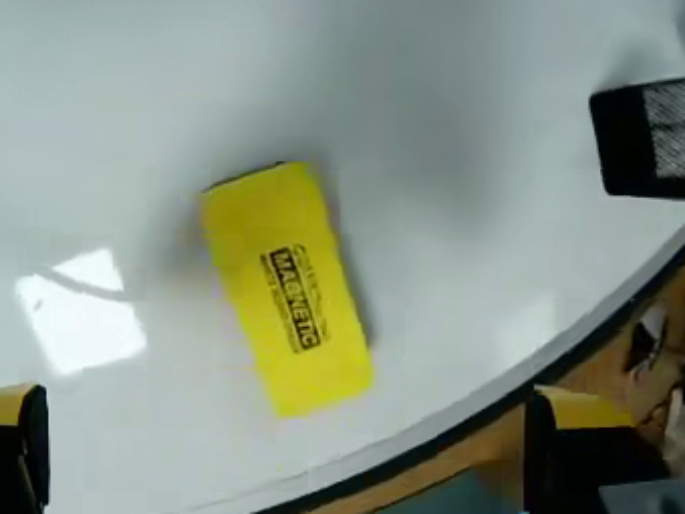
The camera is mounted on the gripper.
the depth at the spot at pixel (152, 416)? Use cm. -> Around 19.1 cm
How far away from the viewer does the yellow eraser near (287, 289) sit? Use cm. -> Around 17.2 cm
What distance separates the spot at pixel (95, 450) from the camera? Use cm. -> Around 18.5 cm
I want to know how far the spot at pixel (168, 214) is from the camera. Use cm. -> Around 17.8 cm
